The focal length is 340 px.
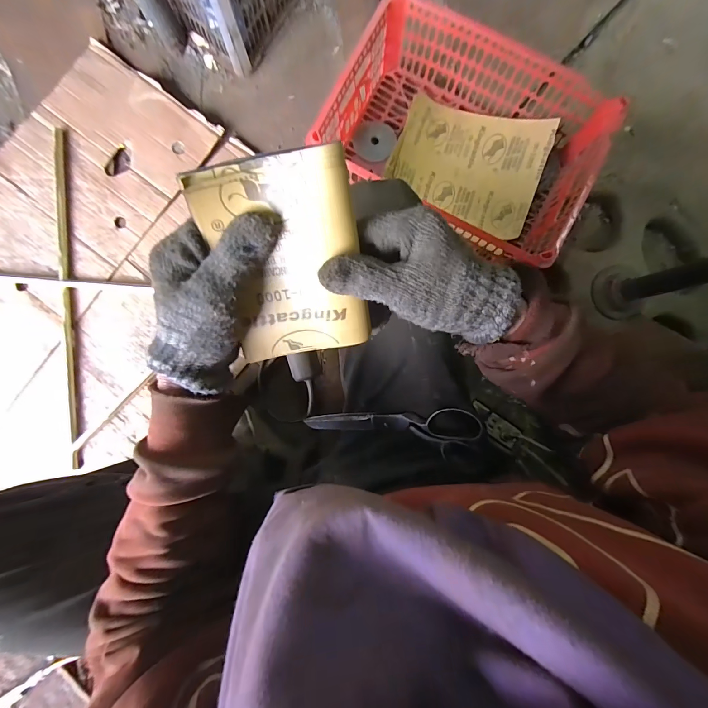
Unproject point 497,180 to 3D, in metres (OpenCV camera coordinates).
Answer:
(0.275, -0.332, 0.647)

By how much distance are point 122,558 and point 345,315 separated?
0.842 feet

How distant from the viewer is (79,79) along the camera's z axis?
64.2cm

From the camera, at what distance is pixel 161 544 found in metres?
0.253

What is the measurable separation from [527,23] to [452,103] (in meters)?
0.228

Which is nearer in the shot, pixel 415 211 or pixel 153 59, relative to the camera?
pixel 415 211

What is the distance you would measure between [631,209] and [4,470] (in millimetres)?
1290

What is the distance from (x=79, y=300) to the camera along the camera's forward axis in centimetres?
64.2

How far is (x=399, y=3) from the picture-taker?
562 mm

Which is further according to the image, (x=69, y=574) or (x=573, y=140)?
(x=573, y=140)

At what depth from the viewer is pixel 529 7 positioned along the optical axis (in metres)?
0.680

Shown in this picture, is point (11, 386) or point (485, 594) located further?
point (11, 386)

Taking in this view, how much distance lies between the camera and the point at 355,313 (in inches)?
10.89

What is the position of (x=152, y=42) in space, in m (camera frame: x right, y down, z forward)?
(-0.399, -0.617, 0.662)

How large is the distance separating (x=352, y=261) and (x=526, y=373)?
162 millimetres

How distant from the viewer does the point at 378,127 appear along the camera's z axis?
0.648 metres

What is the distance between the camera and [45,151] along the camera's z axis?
638 mm

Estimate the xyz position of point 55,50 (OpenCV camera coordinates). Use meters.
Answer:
(-0.580, -0.591, 0.647)

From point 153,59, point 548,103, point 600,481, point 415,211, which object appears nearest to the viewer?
point 415,211

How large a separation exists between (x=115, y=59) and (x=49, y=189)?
28.2 cm

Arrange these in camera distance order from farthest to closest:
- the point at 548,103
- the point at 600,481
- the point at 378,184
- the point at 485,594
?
the point at 548,103 → the point at 378,184 → the point at 600,481 → the point at 485,594

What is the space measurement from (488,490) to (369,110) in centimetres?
71.5

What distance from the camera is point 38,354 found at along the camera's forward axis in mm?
628
